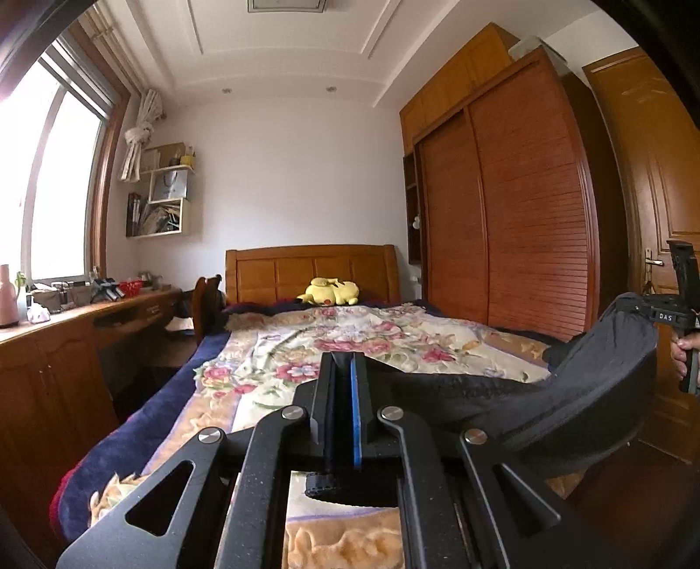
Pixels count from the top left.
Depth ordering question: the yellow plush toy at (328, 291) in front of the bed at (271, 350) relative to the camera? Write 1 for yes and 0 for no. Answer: 0
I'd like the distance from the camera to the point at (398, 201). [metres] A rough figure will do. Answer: Somewhere near 2.34 metres.
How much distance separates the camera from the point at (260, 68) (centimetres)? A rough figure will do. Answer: About 148 centimetres from the camera.
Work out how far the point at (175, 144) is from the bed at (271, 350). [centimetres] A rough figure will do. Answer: Roughly 197 centimetres.
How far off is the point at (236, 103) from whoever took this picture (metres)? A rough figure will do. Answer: Around 1.88 metres.
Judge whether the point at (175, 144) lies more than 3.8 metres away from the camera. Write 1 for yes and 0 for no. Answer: 0
